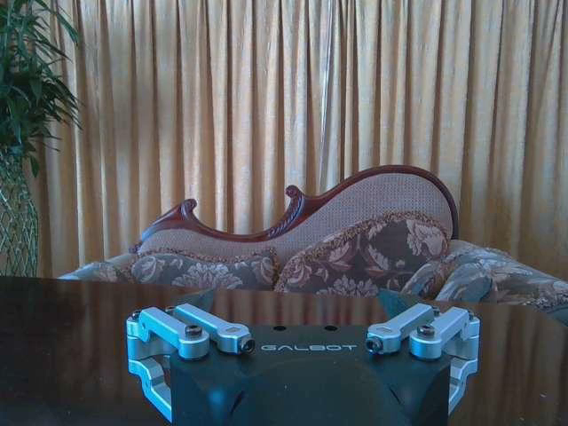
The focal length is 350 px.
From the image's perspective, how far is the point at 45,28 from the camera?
7.702ft

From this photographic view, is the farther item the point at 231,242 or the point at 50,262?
the point at 50,262

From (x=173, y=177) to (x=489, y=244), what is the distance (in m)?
2.161

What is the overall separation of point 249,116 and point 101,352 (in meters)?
2.072

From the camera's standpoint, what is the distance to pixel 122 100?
7.965ft

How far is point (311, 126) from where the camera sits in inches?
89.25

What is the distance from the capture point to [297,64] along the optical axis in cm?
223.8

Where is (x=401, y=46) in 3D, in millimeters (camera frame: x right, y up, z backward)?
(769, 1073, -2187)

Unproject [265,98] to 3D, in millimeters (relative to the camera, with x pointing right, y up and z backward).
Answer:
(-96, 778, -2296)

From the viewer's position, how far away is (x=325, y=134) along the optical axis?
2258mm

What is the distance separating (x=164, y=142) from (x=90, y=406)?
2.312m

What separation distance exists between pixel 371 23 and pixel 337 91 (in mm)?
474

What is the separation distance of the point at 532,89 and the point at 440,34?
2.138 feet

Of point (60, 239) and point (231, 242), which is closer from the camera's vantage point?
point (231, 242)

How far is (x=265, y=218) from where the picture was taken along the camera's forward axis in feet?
7.834

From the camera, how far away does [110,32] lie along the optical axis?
2391 millimetres

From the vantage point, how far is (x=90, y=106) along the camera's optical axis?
245.4 centimetres

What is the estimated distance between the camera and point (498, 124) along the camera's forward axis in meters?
2.164

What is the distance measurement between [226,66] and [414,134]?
131.6 centimetres

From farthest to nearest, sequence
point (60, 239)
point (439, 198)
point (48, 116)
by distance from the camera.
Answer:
1. point (60, 239)
2. point (48, 116)
3. point (439, 198)

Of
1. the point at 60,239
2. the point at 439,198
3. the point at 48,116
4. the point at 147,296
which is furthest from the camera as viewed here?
the point at 60,239

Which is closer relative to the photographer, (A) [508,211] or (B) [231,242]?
(B) [231,242]

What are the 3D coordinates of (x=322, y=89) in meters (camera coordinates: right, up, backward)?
(0.272, 0.816, -2.235)
